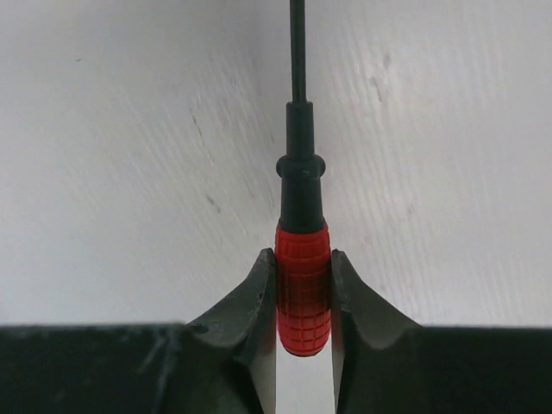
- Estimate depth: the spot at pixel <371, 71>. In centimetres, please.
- 16.7 centimeters
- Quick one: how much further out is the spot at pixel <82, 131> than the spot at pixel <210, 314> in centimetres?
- 10.6 centimeters
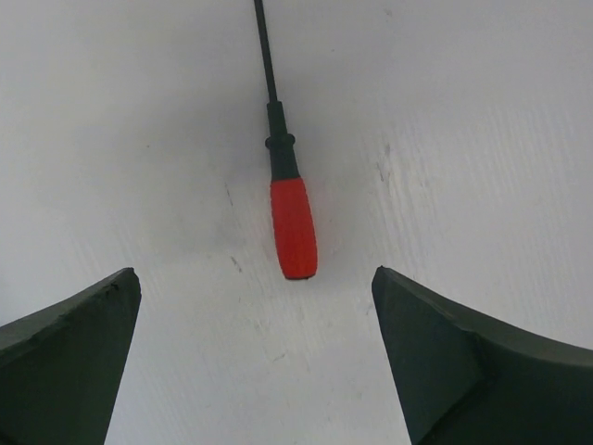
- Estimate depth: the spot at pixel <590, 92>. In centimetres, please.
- 22.1 centimeters
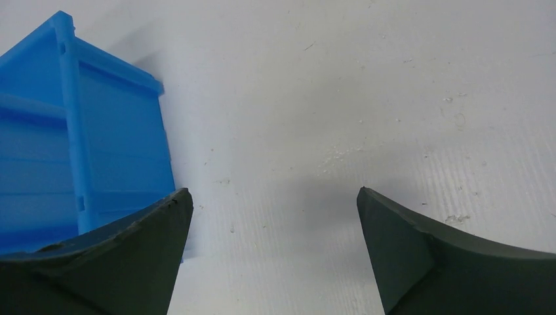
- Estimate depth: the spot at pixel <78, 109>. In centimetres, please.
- 23.0 centimeters
